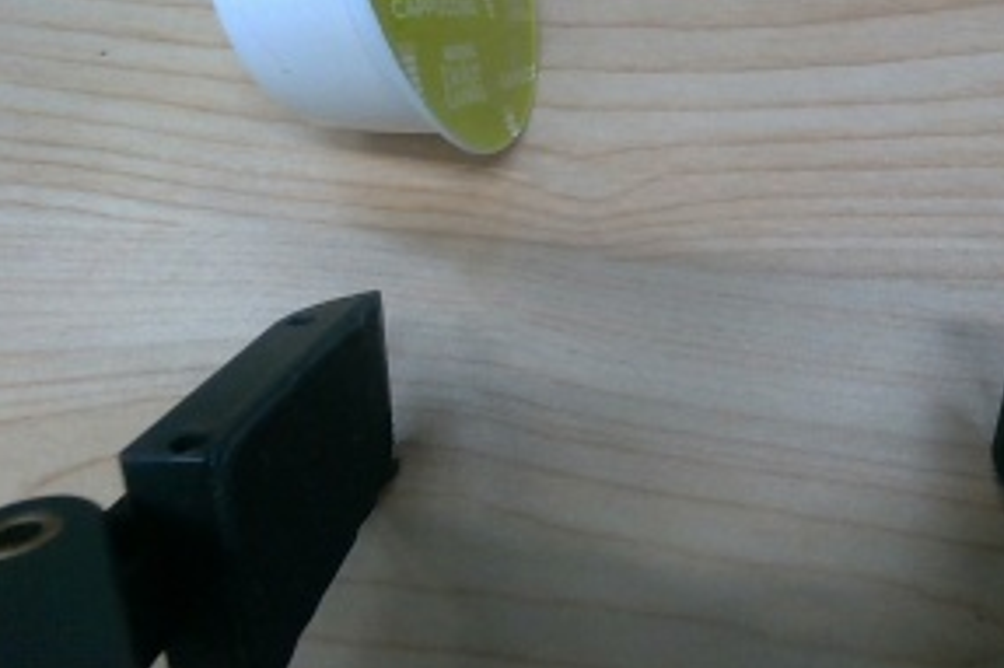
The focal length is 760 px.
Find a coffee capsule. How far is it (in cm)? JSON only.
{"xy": [369, 15], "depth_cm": 8.9}
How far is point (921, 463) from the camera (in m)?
0.100
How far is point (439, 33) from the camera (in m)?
0.101
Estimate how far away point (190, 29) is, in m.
0.138
